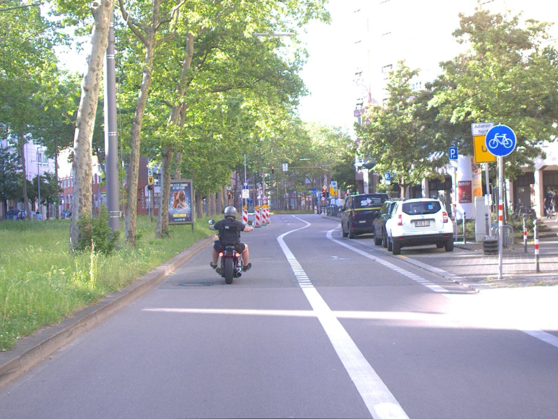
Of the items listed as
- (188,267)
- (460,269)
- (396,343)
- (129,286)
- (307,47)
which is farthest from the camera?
(307,47)

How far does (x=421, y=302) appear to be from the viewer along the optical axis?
774 inches

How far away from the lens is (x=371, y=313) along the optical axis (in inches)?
689

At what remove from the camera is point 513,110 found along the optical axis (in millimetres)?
36279

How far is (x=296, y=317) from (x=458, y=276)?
9.83 meters

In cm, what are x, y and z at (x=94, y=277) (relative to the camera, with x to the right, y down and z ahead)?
(-300, 110, 1943)

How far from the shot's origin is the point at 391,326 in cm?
1567

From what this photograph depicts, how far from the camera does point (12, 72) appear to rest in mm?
62249

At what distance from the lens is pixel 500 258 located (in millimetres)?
31842

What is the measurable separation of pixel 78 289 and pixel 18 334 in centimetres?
405

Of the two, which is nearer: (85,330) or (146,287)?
(85,330)

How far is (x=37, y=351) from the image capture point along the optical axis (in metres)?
11.7

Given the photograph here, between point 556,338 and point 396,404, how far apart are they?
17.7 ft

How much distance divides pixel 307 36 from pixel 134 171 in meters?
14.7

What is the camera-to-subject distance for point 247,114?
66.5 meters

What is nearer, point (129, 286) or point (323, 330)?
point (323, 330)

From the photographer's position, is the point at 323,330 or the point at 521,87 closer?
the point at 323,330

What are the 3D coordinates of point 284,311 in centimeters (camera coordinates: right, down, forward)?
(8, 154, 1811)

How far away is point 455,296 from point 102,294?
685 centimetres

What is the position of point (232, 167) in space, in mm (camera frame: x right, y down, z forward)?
(-2713, -2435, 69336)

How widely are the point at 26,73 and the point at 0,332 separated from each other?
50926mm

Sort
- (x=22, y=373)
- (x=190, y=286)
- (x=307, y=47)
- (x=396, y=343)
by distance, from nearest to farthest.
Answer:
(x=22, y=373) < (x=396, y=343) < (x=190, y=286) < (x=307, y=47)

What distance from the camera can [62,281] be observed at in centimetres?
1764
